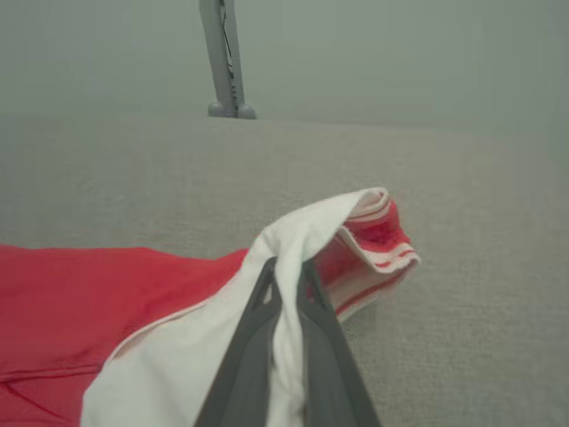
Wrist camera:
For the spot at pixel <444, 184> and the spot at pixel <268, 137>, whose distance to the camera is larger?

For the spot at pixel <444, 184> versus the spot at pixel <268, 137>, the deeper object is the spot at pixel <268, 137>.

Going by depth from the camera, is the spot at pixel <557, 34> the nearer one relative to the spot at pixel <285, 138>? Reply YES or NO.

NO.

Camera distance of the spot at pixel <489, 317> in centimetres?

In camera coordinates, the spot at pixel <489, 317> has a depth of 18.5 centimeters.

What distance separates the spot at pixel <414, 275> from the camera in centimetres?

Measured from the camera, the spot at pixel <414, 275> is 20.6 centimeters away.

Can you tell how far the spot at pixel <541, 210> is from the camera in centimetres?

The spot at pixel <541, 210> lies at roughly 26.3 centimeters from the camera.

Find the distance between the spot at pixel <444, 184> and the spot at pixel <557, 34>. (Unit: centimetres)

As the crow flies, the spot at pixel <444, 184> to the spot at pixel <557, 34> is 45.8 centimeters.

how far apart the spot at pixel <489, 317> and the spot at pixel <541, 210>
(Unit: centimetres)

The spot at pixel <489, 317> and the spot at pixel <541, 210> sit about 14.6 centimeters from each other.

